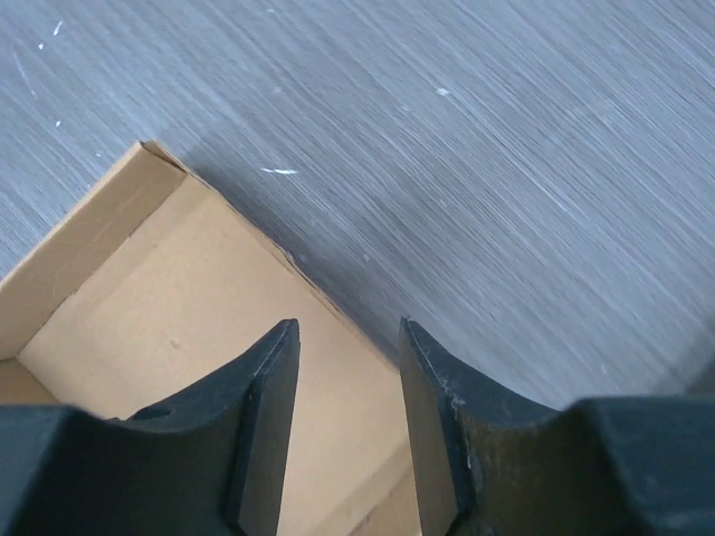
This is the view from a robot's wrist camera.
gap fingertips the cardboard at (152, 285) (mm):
202
